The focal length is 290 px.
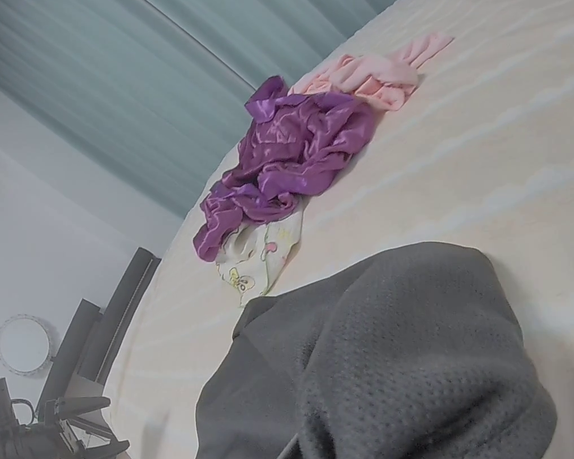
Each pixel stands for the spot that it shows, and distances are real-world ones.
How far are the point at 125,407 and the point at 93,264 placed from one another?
2.196 m

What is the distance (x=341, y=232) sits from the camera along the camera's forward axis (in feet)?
0.866

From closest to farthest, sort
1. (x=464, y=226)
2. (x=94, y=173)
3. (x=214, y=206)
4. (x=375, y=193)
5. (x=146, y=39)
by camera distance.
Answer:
1. (x=464, y=226)
2. (x=375, y=193)
3. (x=214, y=206)
4. (x=146, y=39)
5. (x=94, y=173)

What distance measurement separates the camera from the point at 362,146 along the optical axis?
0.325m

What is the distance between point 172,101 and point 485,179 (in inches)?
83.83

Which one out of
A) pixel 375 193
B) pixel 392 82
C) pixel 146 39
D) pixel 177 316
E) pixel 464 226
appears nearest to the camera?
pixel 464 226

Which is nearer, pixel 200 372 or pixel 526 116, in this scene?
pixel 526 116

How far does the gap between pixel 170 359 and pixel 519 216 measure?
540mm

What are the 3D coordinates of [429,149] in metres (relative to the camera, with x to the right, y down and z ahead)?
(0.118, -0.070, 0.226)

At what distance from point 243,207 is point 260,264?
0.246 feet

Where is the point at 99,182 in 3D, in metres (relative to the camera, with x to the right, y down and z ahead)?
(-1.721, -0.450, 2.521)

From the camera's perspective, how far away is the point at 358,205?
0.265 meters

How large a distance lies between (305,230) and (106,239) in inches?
105.77

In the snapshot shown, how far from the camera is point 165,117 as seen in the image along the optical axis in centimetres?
201.4

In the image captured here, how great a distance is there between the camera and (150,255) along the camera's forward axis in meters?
2.608

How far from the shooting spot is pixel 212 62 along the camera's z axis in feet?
5.347

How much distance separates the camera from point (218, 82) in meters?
1.721

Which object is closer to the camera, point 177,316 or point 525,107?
point 525,107

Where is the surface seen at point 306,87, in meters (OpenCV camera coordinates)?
(0.025, -0.220, 0.438)

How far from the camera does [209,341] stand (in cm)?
37.6

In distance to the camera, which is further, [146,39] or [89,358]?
[89,358]

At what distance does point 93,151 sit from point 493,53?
9.961 feet

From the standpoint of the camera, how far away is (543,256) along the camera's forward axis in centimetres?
10.5
